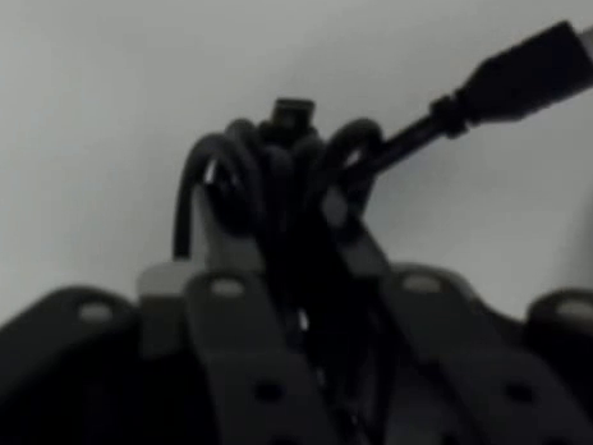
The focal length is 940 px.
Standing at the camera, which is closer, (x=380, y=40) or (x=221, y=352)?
(x=221, y=352)

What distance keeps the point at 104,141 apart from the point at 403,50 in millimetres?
81

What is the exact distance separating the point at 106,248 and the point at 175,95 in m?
0.048

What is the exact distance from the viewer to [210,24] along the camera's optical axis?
23.5cm

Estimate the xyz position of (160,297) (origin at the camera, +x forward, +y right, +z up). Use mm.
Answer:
(134, -20, -11)

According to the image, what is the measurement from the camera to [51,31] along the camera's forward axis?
22.6cm

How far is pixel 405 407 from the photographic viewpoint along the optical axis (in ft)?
0.404

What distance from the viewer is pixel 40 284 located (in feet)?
0.840

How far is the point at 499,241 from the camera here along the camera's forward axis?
0.281 meters

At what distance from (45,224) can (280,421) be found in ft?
0.547

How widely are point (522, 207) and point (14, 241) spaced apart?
140 mm

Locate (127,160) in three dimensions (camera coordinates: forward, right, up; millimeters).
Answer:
(246, -45, 16)

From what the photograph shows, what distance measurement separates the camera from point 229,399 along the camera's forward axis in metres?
0.098

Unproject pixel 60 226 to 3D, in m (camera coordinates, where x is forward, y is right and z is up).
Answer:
(0.250, -0.064, -0.002)

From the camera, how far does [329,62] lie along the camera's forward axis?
9.71 inches

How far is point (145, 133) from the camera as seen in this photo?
24.4 centimetres

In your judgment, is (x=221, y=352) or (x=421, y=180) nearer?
(x=221, y=352)

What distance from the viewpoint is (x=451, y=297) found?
0.134 meters

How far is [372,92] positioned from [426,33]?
0.020m

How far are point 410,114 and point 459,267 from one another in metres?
0.050
